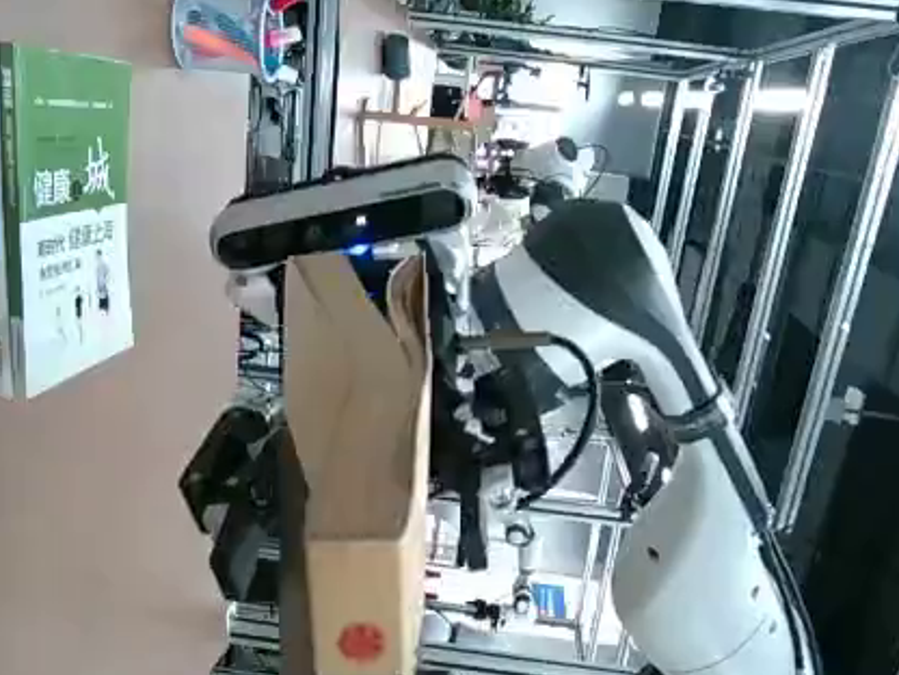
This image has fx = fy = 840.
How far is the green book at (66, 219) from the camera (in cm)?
61.1
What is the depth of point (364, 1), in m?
1.975
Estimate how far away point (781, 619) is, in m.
0.516
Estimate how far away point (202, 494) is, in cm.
41.5
